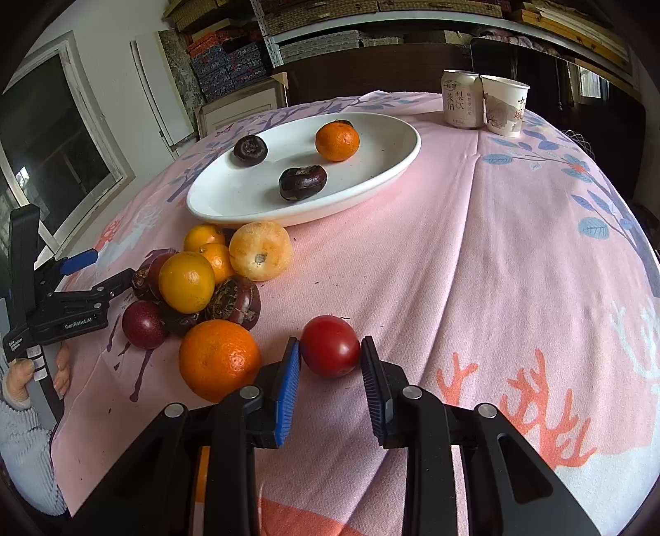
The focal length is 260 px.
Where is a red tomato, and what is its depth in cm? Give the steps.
Location: (328, 343)
Endpoints: (319, 315), (339, 376)
Size in pixels = √((339 - 319)² + (376 - 315)²) = 64 px
True size ≈ 2.9 cm
Distance = focal length · true size / size in pixels = 260 · 2.9 / 64 = 11.8 cm
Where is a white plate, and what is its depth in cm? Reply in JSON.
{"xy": [234, 194], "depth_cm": 26.4}
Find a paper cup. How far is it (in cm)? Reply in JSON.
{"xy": [505, 95], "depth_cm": 20.2}
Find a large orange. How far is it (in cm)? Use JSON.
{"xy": [218, 352], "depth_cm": 10.6}
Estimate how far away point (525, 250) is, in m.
0.135
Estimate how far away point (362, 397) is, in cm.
11.1
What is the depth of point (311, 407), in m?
0.114
